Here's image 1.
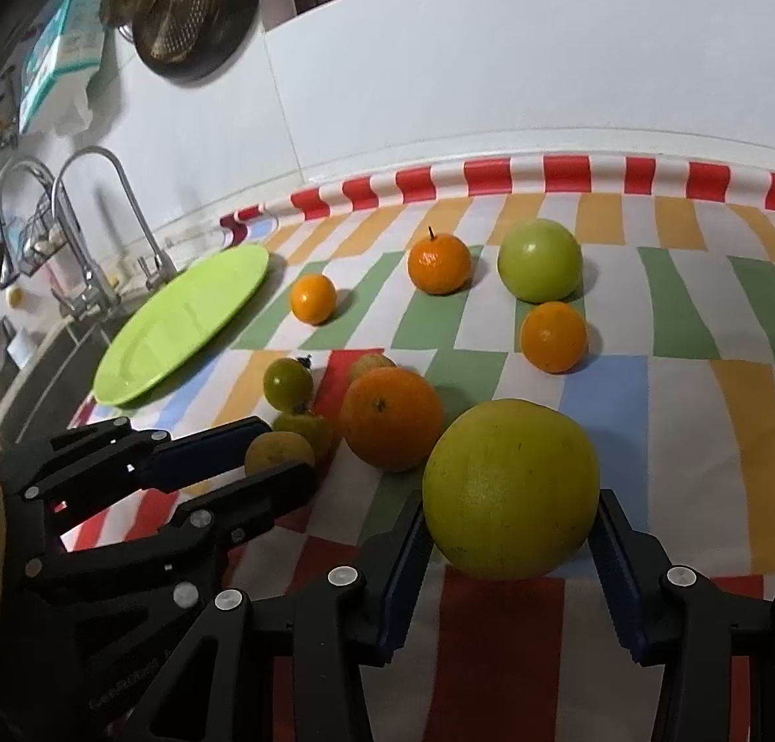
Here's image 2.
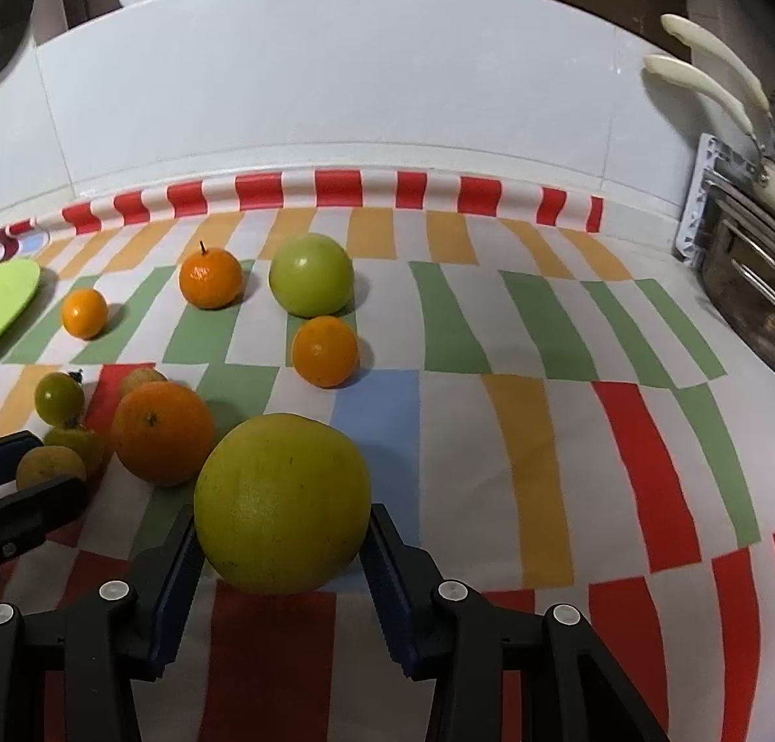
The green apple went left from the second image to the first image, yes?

No

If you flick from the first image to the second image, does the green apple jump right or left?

Left

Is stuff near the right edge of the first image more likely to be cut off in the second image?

No

